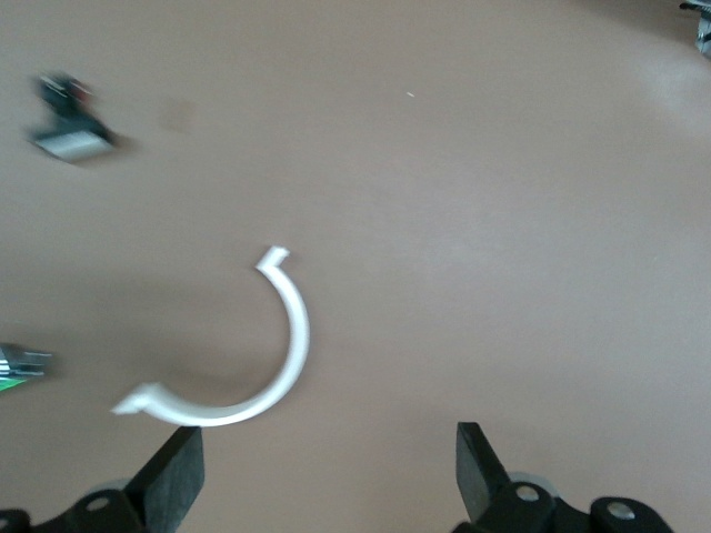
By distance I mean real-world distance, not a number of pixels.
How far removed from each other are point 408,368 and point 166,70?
0.354 m

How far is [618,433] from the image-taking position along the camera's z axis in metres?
0.477

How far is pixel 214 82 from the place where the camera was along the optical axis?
0.383 meters

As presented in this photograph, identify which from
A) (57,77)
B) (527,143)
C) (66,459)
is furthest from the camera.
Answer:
(527,143)

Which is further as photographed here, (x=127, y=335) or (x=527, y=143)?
(x=527, y=143)

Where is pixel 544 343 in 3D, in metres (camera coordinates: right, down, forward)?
(0.198, 0.077, 0.456)

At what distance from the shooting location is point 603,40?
448 millimetres

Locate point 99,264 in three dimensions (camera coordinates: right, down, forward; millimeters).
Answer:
(-227, -6, 374)

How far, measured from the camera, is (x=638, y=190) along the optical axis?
0.466m

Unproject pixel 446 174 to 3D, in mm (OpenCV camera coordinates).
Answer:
(86, -96, 426)

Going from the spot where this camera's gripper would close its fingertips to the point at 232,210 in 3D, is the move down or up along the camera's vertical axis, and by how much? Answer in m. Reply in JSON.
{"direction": "up", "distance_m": 0.118}

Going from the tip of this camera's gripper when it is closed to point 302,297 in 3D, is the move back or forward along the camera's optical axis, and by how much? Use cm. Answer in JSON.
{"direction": "forward", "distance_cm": 24.4}

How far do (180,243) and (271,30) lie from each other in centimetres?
21.1

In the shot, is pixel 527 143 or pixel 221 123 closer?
pixel 221 123

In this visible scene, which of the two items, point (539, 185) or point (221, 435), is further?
point (539, 185)

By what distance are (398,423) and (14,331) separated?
35.5 centimetres

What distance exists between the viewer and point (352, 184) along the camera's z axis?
1.346ft

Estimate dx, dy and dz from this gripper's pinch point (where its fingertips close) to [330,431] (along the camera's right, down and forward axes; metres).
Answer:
(-0.017, 0.094, 0.255)

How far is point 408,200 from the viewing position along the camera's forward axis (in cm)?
42.1

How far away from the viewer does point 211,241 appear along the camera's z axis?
1.279ft

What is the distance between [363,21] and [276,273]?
0.824ft

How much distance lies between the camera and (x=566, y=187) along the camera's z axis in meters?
0.450

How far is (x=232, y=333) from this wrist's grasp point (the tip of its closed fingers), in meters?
0.257

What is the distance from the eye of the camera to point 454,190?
1.407ft

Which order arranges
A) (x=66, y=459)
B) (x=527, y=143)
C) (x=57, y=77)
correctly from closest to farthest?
(x=57, y=77) → (x=66, y=459) → (x=527, y=143)

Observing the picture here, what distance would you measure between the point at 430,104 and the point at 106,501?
1.331 feet

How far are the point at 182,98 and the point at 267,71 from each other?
79mm
